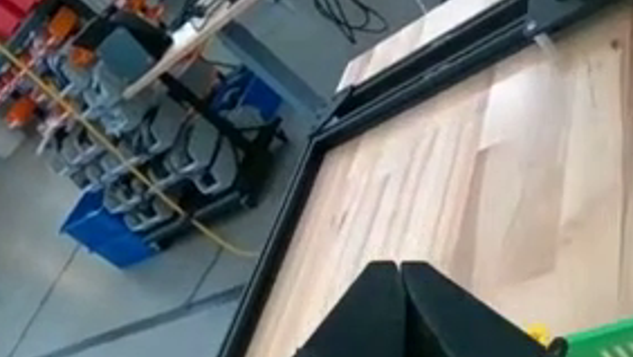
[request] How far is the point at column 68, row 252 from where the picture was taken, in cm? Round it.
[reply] about 509 cm
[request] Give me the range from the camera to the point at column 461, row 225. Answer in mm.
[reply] about 564 mm
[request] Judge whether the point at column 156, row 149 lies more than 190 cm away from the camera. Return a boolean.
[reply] true
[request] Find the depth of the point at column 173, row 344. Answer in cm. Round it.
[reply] about 309 cm
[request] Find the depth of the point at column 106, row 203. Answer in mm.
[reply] about 3792 mm
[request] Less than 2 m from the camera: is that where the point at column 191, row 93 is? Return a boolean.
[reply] false
